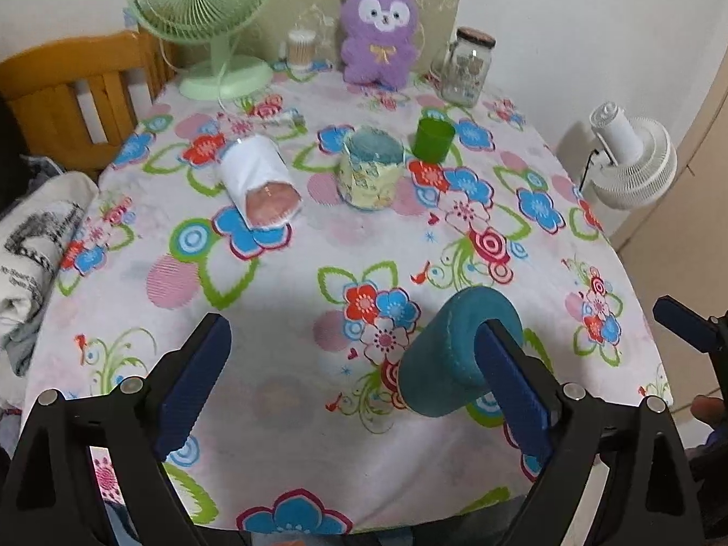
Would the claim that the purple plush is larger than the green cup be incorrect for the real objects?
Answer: No.
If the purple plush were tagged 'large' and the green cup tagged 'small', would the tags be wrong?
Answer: No.
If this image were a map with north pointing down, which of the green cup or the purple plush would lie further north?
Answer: The green cup.
